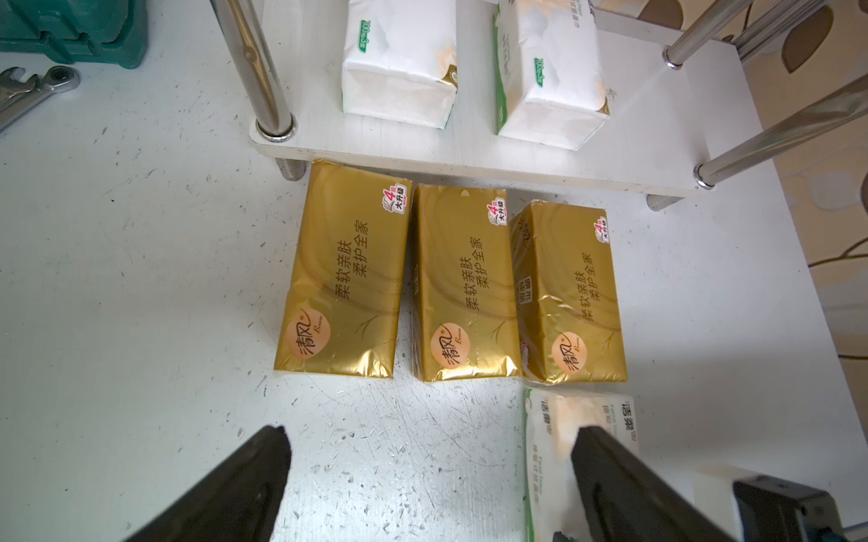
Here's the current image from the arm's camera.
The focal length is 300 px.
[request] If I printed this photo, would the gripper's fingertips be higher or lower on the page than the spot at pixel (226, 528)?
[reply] higher
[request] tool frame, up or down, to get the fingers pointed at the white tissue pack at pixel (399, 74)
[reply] up
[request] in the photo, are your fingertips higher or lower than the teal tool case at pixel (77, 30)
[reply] lower
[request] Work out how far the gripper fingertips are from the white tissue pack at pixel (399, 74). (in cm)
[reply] 22.9 centimeters
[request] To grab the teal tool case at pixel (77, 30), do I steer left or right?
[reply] left
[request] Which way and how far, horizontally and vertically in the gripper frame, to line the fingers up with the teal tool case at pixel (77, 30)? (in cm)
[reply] left by 30.2 centimeters and up by 14.2 centimeters
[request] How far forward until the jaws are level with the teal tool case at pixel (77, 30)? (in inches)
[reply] 10.0 inches
